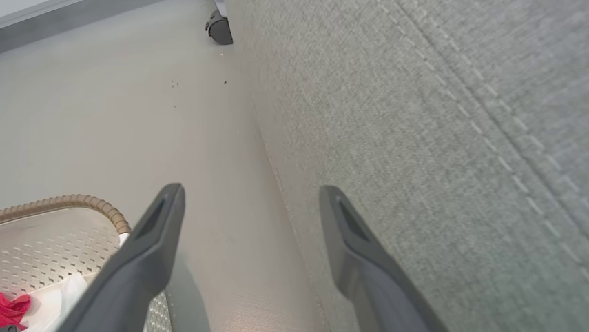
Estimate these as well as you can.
| farther from viewpoint the seat at pixel (452, 92) vs the caster at pixel (219, 30) | caster |
| pixel (255, 225) depth (centimetres) | 42.6 |
| less depth (pixel (289, 130) vs pixel (484, 125)) | pixel (484, 125) |
| pixel (539, 315) camera distance (centimetres) | 9.2 |
| closer to camera (pixel (195, 250) vs pixel (399, 212)) | pixel (399, 212) |
